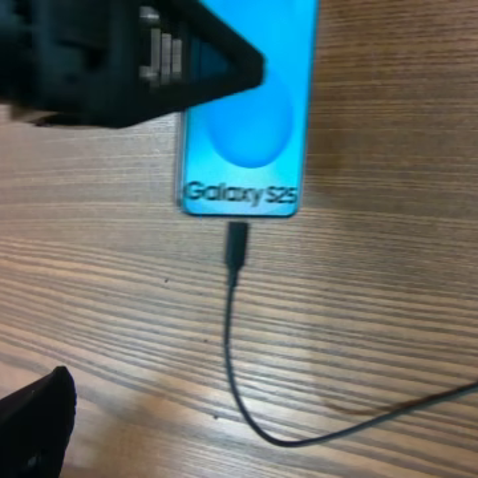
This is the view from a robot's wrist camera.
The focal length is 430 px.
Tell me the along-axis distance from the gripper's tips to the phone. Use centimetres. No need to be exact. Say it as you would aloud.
fourteen centimetres
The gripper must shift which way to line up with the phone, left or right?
left
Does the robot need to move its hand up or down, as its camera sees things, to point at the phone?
up
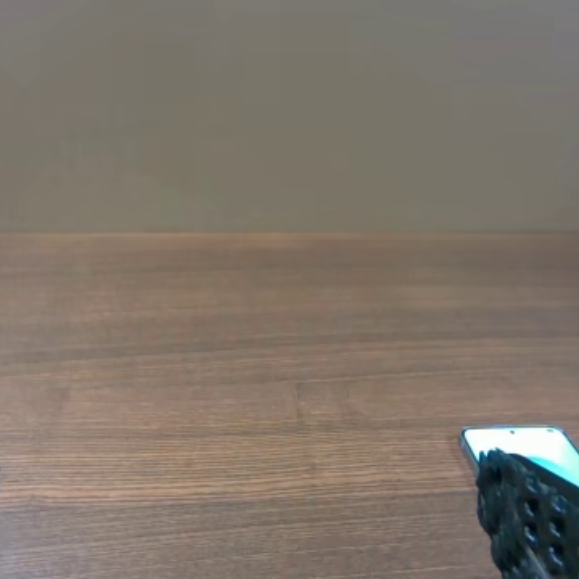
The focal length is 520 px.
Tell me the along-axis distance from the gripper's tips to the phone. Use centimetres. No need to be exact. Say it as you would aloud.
nineteen centimetres
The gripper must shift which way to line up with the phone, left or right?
right
